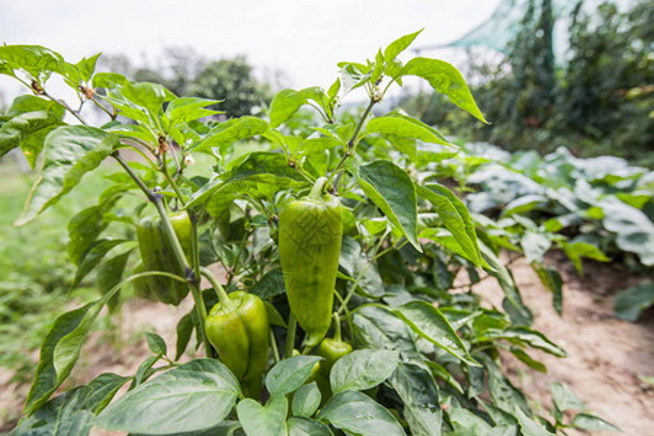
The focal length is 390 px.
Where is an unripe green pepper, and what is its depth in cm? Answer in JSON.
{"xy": [311, 257], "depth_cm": 28.2}
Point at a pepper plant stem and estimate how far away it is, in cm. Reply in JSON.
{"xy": [176, 250], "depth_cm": 31.7}
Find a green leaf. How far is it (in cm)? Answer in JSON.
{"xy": [249, 178], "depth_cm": 26.7}
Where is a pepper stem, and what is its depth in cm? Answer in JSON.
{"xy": [217, 288], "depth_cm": 31.8}
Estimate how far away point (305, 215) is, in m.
0.269
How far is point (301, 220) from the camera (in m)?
0.269
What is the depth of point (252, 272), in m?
0.414
